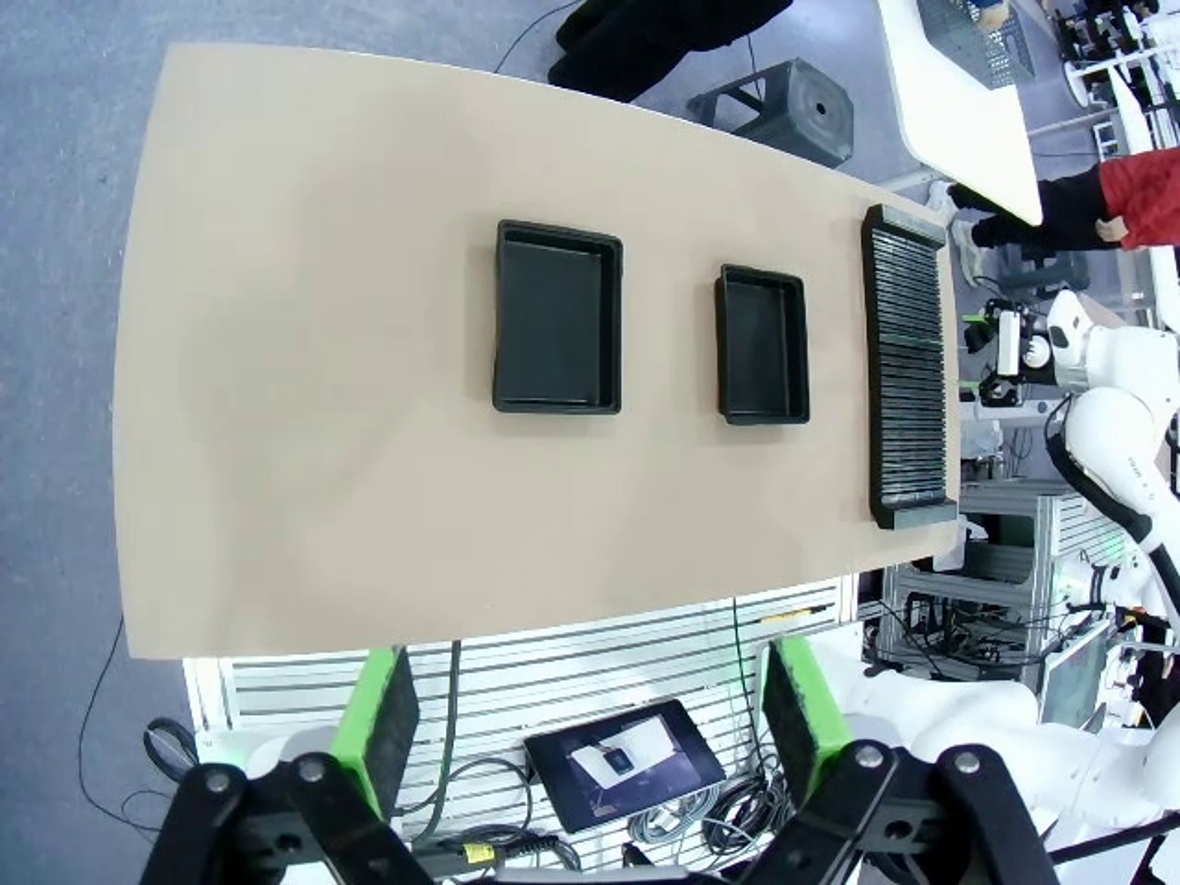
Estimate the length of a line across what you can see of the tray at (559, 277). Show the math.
Actual size ≈ 12.9 cm
Edges: (499, 316), (621, 317)
Size in pixels = √((621 - 499)² + (317 - 316)²) = 122 px
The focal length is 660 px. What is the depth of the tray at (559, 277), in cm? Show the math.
Distance = focal length × actual size / size in pixels = 660 × 12.9 / 122 = 69.8 cm
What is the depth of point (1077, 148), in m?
3.68
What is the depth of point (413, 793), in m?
0.72
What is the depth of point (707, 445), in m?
0.78
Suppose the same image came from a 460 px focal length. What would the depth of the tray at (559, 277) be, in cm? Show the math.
Distance = focal length × actual size / size in pixels = 460 × 12.9 / 122 = 48.6 cm
